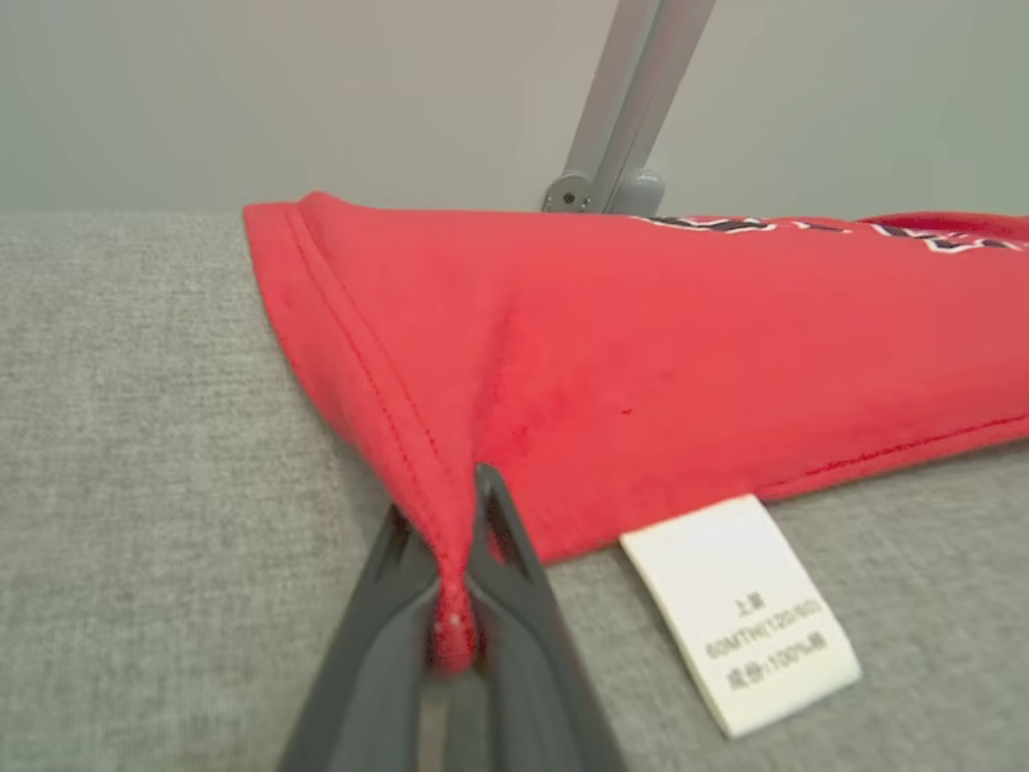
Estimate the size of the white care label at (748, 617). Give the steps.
Real size ≈ 3.4 cm
Opposite edges: (692, 512), (798, 711)
Size in pixels = sqrt((798 - 692)^2 + (711 - 512)^2) = 225 px
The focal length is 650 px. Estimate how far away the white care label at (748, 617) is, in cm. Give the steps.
Depth = focal length * real size / size in pixels = 650 * 3.4 / 225 = 9.8 cm
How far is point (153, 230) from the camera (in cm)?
15.6
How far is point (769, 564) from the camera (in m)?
0.104
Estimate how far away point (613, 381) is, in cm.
12.8
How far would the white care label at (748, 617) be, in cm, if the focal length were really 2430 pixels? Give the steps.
Depth = focal length * real size / size in pixels = 2430 * 3.4 / 225 = 36.7 cm
